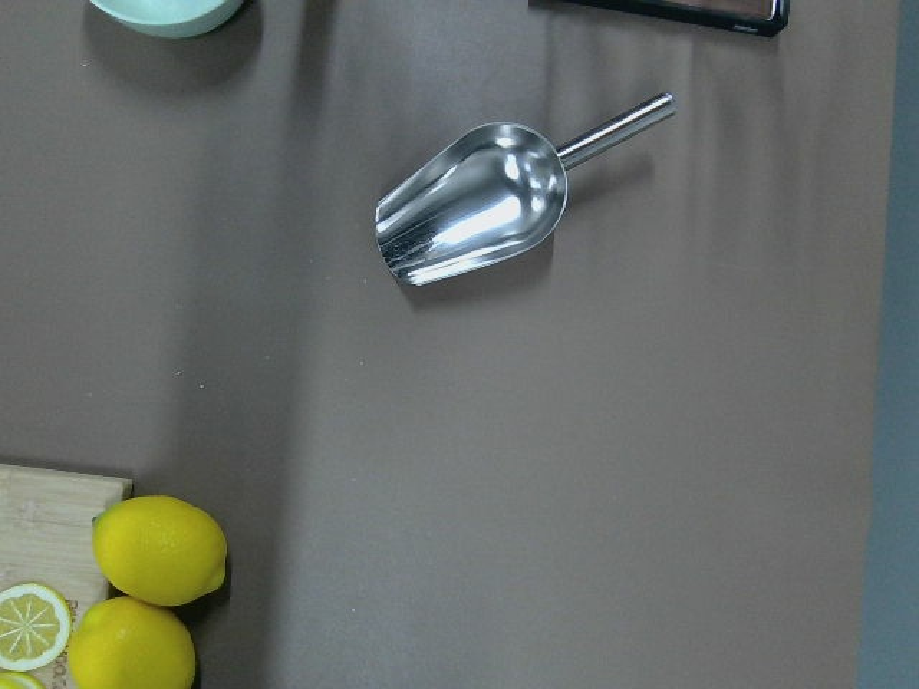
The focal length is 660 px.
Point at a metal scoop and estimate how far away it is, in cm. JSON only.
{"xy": [486, 200], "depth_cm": 49.4}
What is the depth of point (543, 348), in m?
0.51
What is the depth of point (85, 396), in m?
0.48
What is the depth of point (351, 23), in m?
0.53
